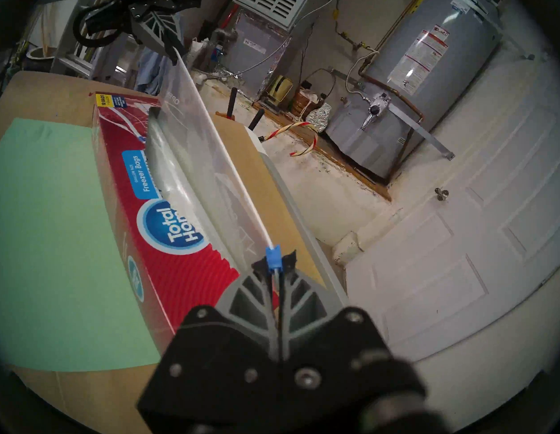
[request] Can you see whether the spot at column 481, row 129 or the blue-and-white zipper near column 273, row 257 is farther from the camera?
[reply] the spot at column 481, row 129
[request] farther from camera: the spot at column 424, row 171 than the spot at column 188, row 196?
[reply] yes
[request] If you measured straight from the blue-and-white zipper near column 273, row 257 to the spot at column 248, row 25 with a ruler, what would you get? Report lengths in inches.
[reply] 60.8 in
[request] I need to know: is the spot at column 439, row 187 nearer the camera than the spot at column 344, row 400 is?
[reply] no
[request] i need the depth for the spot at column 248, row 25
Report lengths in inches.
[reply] 44.1 in
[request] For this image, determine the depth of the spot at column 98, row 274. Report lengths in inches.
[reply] 6.1 in
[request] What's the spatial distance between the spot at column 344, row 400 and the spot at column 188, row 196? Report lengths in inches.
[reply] 6.7 in
